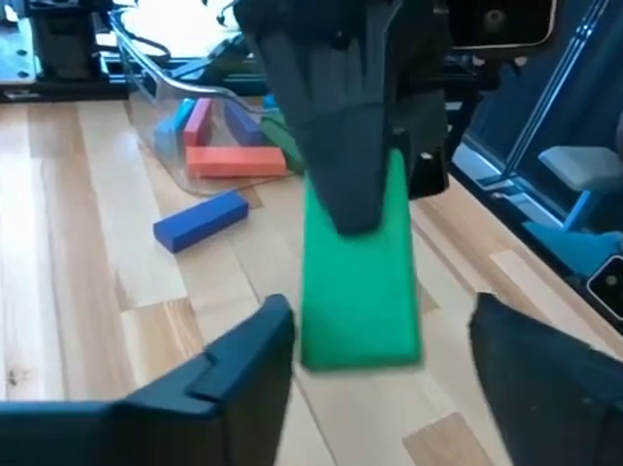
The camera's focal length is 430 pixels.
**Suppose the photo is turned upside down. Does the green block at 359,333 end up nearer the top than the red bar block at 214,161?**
yes

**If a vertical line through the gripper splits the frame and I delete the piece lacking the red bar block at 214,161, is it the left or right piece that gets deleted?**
right

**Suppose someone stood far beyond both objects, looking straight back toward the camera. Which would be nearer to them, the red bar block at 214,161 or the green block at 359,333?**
the red bar block

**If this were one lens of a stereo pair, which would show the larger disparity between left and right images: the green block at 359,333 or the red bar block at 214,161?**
the green block

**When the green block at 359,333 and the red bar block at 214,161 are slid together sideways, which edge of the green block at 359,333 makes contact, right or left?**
left

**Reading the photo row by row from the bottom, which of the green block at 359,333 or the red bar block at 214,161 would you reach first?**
the green block

